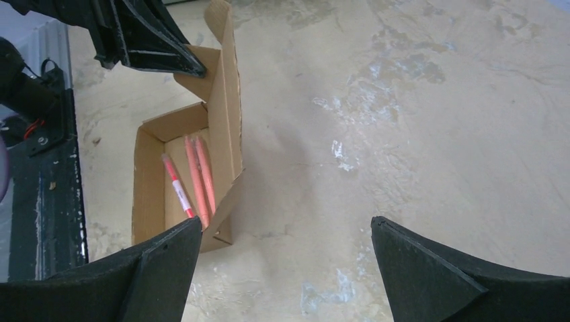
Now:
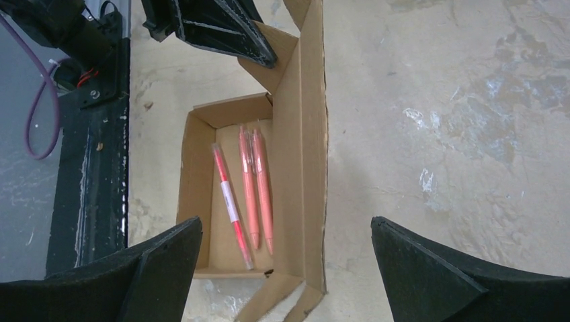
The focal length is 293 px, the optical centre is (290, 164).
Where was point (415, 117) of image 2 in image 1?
[321, 103]
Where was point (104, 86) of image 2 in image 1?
[51, 132]
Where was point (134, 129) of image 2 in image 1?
[85, 163]
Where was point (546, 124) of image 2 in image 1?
[416, 89]
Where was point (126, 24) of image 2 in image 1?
[67, 77]
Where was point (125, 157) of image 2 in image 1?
[79, 190]
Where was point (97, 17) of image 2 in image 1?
[39, 74]
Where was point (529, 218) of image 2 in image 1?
[415, 158]
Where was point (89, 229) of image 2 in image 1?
[48, 261]
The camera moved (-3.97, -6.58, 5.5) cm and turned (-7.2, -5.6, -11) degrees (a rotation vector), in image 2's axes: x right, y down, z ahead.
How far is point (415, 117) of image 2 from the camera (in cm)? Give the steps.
Same point in image 1: (321, 103)
Lens distortion: small
With the camera's turn undone = (321, 103) rotated by (7.2, 5.6, 11) degrees = (367, 72)
Shift in x = 367 - 415 = -48 px
Pixels from centre = 367 - 290 = 77 px
Depth = (focal length · move right - pixels from centre · move ahead) / shift = (293 · (-3.97) - 77 · 5.5) / (-48) = (-1163.21 - 423.5) / (-48) = -1586.71 / (-48) = 33.1 cm
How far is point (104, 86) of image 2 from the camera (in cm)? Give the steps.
Same point in image 1: (51, 132)
Lens distortion: small
With the camera's turn undone = (51, 132) rotated by (7.2, 5.6, 11) degrees = (102, 57)
Shift in y = 57 - 86 = -29 px
Pixels from centre = 57 - 164 = -107 px
Depth = (focal length · move down - pixels from centre · move ahead) / shift = (293 · (-6.58) - (-107) · 5.5) / (-29) = (-1927.94 - (-588.5)) / (-29) = -1339.44 / (-29) = 46.2 cm
